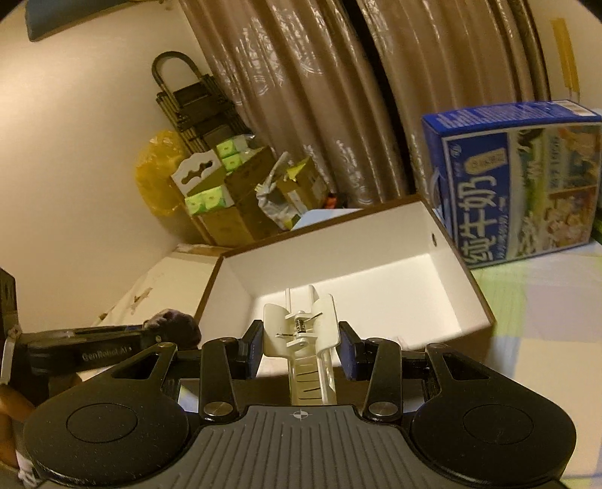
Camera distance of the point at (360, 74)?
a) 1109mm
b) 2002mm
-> a
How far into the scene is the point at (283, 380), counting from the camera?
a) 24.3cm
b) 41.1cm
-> a
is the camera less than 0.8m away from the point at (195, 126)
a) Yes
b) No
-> b
